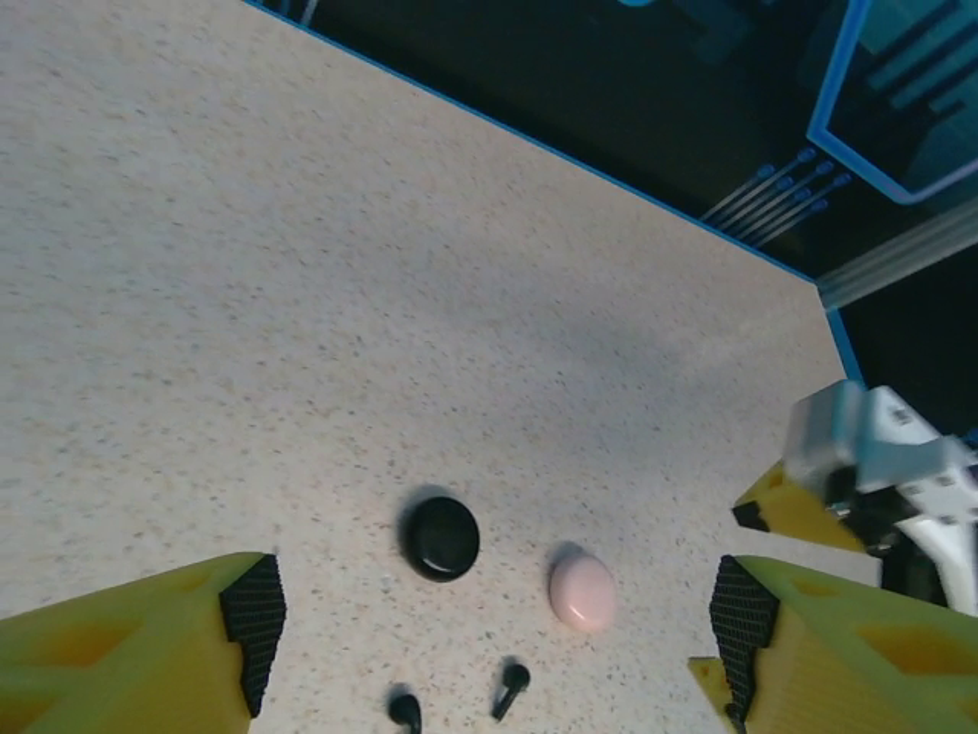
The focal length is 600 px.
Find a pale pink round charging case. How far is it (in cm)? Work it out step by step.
Position in the image: (582, 584)
Edge pixels: (583, 554), (583, 630)
Size in the image = 630 - 554 = 76 px
Physical size ≈ 4.7 cm
Distance = focal length * physical size / size in the image = 600 * 4.7 / 76 = 37.1 cm
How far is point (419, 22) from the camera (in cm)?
50.5
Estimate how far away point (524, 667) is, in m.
0.35
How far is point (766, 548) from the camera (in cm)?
53.7
